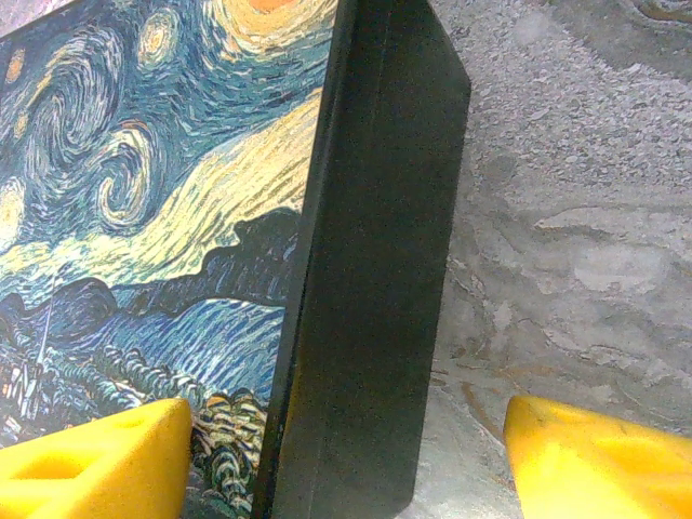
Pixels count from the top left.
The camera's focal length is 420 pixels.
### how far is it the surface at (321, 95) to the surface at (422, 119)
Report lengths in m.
0.042 m

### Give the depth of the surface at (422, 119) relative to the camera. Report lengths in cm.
12.2 cm

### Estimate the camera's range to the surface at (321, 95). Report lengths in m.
0.090 m

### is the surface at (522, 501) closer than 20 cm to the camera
yep

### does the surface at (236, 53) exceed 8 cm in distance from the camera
yep

